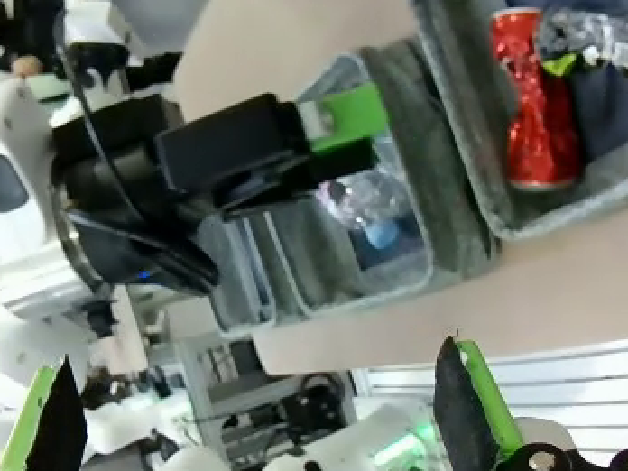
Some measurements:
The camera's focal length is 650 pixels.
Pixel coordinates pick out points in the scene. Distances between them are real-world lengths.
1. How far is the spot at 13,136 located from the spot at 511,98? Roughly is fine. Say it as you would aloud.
Thirty-seven centimetres.
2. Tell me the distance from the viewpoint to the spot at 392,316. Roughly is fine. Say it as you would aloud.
Seventy-six centimetres.
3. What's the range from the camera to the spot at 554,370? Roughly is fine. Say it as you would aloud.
Seventy-four centimetres.
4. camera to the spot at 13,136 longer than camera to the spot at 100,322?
Nope.
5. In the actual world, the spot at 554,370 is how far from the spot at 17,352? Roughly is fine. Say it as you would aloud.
Sixty-one centimetres.
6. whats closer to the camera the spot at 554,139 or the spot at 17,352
The spot at 17,352.
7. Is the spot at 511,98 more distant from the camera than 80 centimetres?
Nope.
